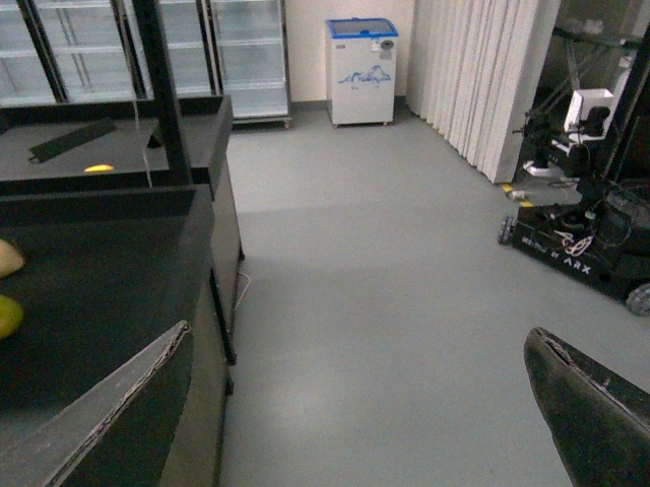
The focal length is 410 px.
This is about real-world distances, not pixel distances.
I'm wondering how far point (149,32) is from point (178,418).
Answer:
0.941 meters
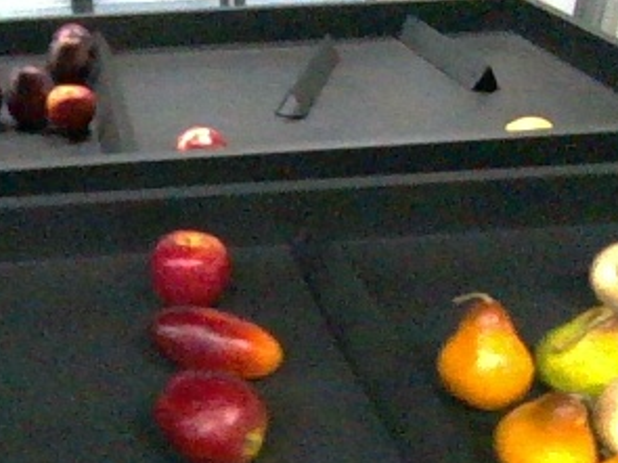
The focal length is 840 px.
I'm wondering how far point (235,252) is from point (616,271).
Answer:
0.399 meters
